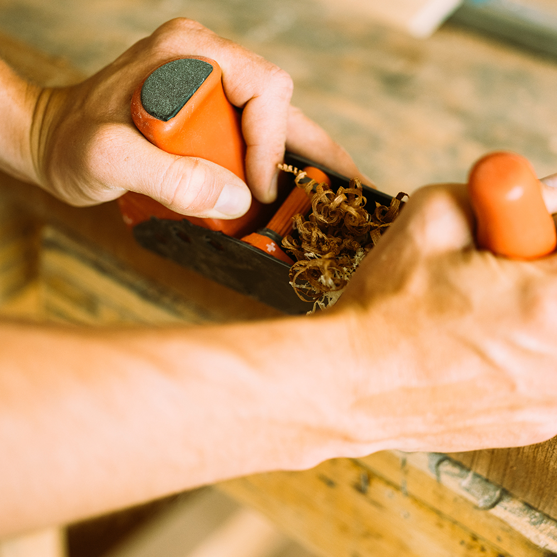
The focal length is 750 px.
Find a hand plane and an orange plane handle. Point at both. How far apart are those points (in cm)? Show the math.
Hand plane: pixel (216, 138), depth: about 40.3 cm
Orange plane handle: pixel (189, 131), depth: about 38.7 cm
Gap in the image plane: about 1.3 cm
Depth gap = 40.3 - 38.7 = 1.6 cm
Straight-line distance = sqrt(gap in the image plane^2 + depth gap^2) = sqrt(1.3^2 + 1.6^2) = 2.1 cm
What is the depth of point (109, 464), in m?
0.27
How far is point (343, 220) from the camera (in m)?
0.38
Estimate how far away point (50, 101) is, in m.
0.45
